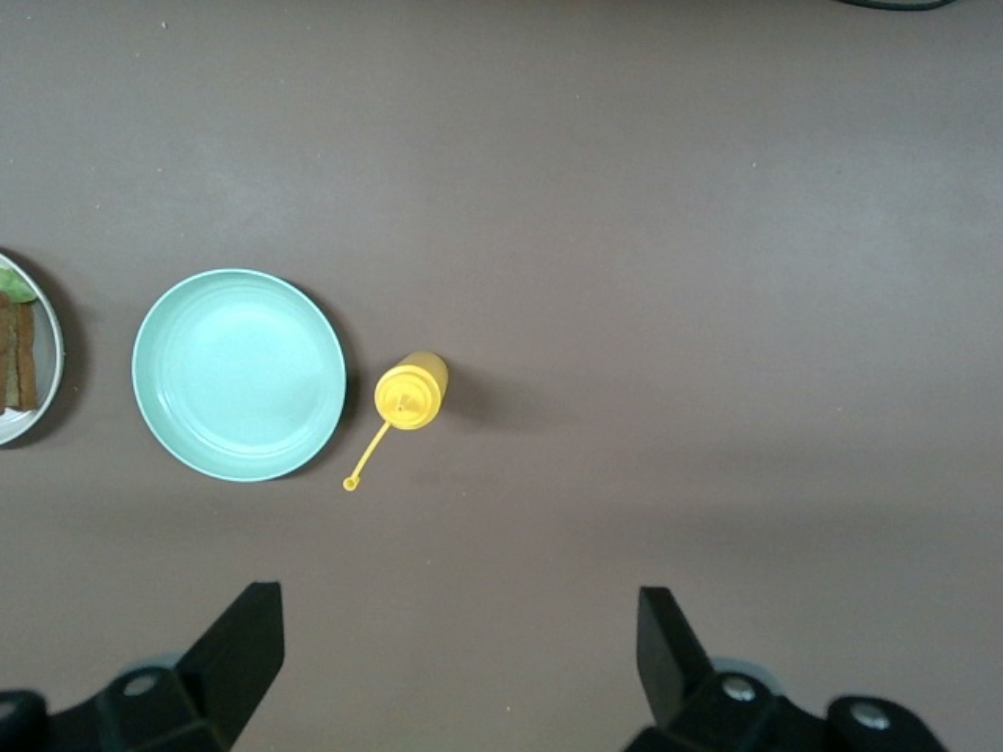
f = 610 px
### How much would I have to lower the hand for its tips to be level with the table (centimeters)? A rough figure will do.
around 42 cm

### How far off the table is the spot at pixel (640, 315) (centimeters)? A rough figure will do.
around 0 cm

